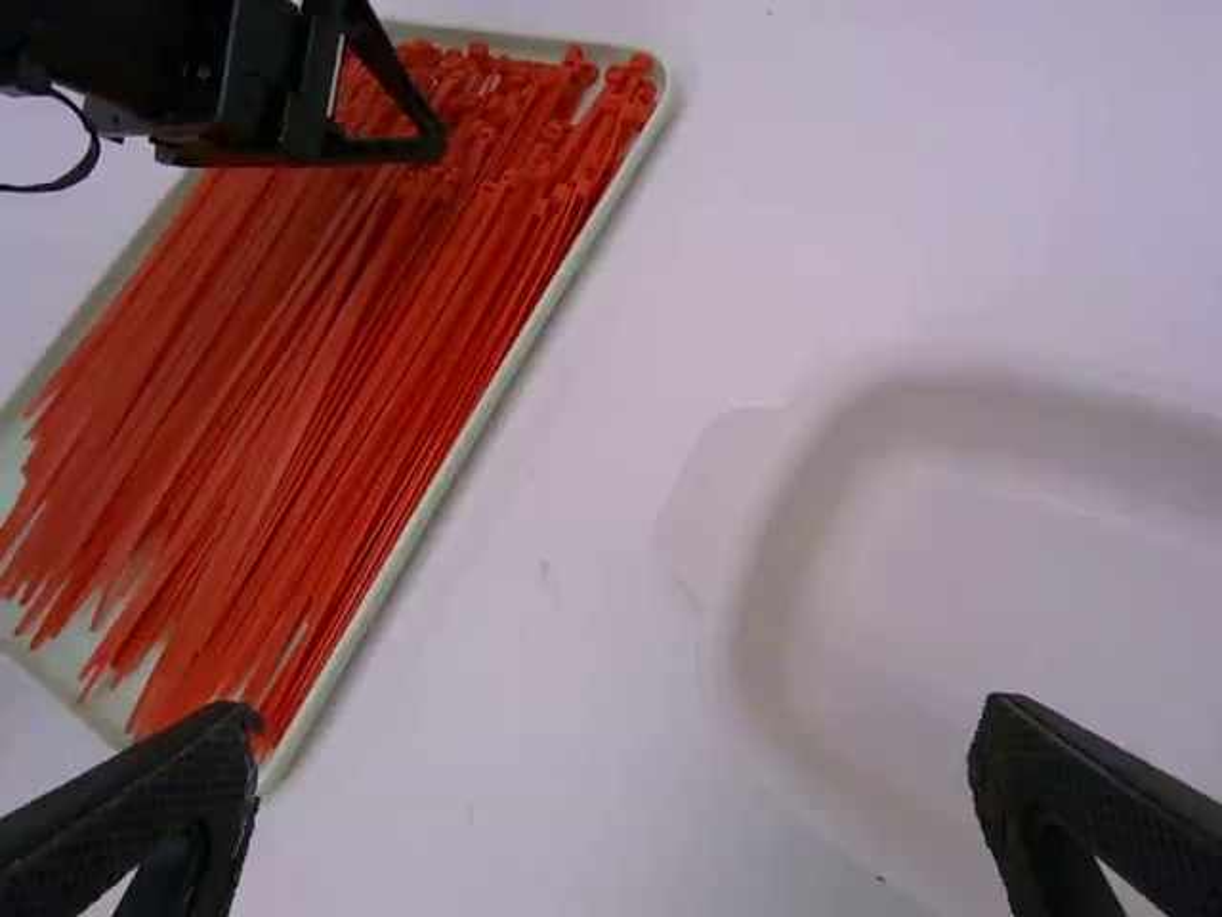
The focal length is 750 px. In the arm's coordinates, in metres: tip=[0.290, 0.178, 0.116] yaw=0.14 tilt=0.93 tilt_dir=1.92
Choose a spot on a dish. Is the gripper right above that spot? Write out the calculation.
Dish: at (955, 575)
Going straight down, the gripper lands at: (760, 791)
Gap right in the image ≈ 0.066 m
Gap up in the image ≈ 0.060 m
Image right, in the arm's axes = (cos(yaw), sin(yaw)) = (cos(0.14), sin(0.14)) = (0.990, 0.140)
Image up, in the arm's axes = (-sin(yaw), cos(yaw)) = (-0.140, 0.990)
Move = gap right · image right + gap up · image up = 0.066 · (0.990, 0.140) + 0.060 · (-0.140, 0.990) = (0.057, 0.069) m
Target = tip + move = (0.290, 0.178) + (0.057, 0.069) = (0.347, 0.247) m
Distance to move = √(0.057² + 0.069²) = 0.089 m
Lined up (within 0.02 m)? 0.089 ≥ 0.02, so no
